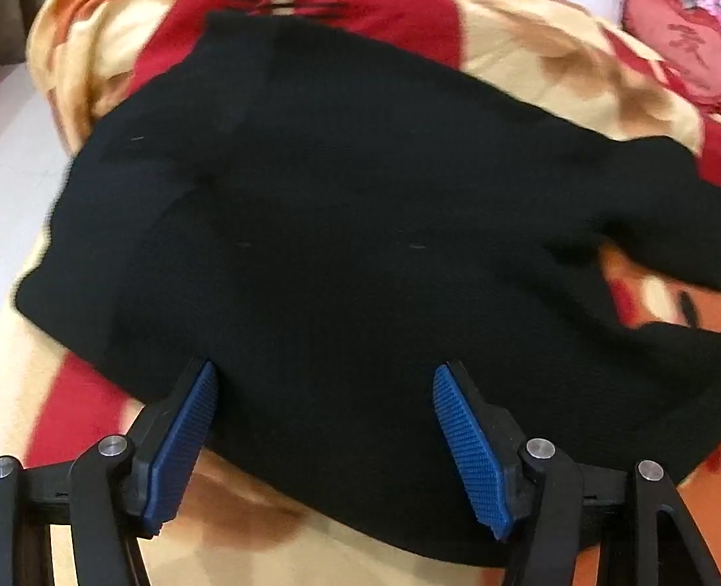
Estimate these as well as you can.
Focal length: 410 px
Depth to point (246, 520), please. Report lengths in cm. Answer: 12.3 centimetres
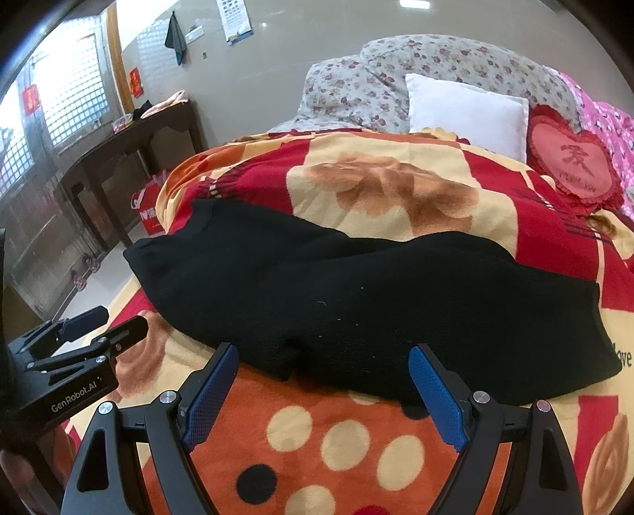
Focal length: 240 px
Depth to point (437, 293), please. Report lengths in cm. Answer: 15.3 centimetres
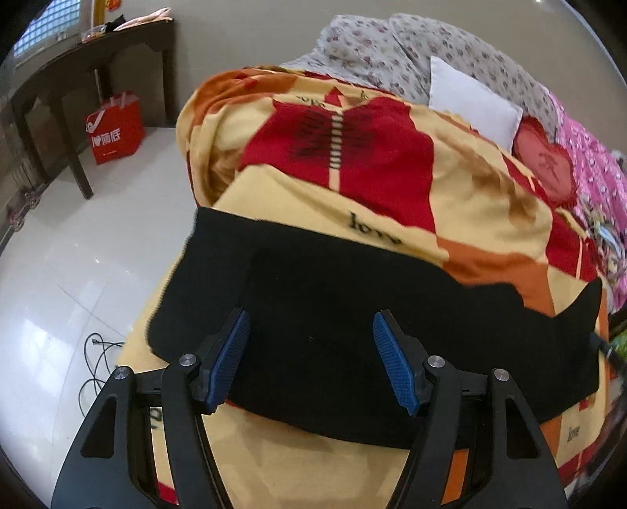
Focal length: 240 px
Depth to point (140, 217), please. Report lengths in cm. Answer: 81.6 centimetres
